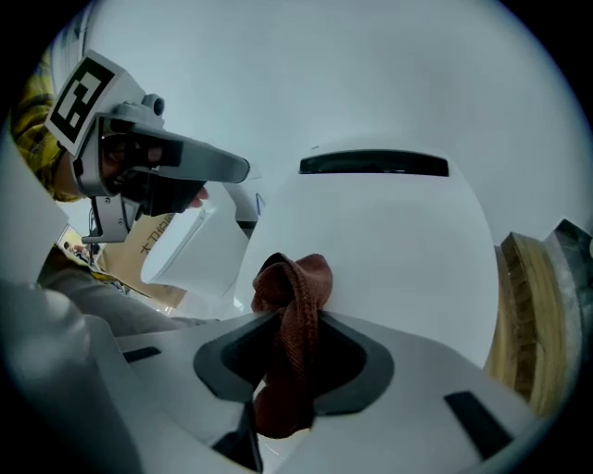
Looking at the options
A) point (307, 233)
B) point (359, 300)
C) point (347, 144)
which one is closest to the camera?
point (359, 300)

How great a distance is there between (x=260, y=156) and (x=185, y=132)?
0.489 meters

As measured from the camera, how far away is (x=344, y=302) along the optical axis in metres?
0.146

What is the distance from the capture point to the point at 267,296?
110 mm

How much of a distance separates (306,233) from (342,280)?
85mm

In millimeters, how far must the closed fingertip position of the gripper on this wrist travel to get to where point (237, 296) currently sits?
121

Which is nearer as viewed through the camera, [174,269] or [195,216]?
[174,269]

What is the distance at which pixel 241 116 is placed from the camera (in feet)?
1.343

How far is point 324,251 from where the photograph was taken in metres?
0.185

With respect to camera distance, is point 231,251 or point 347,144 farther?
point 231,251

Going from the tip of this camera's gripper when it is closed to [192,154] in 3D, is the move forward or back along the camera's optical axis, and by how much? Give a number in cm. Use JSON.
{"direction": "back", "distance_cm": 2.5}

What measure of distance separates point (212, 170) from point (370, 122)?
0.447 m

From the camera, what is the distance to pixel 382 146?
21.6cm

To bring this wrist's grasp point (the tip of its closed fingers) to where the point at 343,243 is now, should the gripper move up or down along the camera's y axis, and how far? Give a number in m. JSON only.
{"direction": "up", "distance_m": 0.047}

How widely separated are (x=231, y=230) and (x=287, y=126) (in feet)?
1.839

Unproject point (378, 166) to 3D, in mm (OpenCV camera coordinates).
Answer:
(146, -131, 212)

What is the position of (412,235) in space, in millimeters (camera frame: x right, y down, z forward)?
(149, -5, 150)

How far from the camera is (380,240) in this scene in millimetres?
164

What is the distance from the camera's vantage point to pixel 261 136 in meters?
0.461

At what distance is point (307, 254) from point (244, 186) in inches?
27.31

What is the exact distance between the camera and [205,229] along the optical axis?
0.574 m

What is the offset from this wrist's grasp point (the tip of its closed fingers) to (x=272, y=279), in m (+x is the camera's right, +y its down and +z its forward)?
(-0.013, -0.020, 0.005)

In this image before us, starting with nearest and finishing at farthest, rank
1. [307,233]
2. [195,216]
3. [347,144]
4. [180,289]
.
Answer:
[307,233] → [347,144] → [195,216] → [180,289]

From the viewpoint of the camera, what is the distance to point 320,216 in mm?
215

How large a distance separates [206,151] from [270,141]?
0.491 m

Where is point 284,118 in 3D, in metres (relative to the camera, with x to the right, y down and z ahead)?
(-0.040, -0.406, 0.384)

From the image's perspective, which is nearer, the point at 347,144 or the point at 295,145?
the point at 347,144
